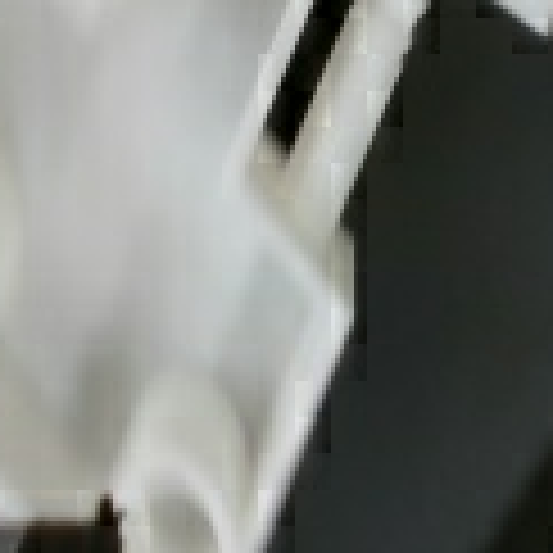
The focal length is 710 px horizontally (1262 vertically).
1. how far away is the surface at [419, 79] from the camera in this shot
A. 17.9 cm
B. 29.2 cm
A. 17.9 cm
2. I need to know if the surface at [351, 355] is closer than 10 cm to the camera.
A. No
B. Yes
A. No
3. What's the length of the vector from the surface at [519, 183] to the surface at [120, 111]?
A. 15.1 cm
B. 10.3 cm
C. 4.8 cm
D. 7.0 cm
B. 10.3 cm
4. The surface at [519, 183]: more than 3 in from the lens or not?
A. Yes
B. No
A. Yes
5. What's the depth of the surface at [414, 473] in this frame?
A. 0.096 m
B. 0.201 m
B. 0.201 m
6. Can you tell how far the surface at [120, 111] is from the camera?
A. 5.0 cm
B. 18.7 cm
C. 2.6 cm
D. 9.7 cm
B. 18.7 cm
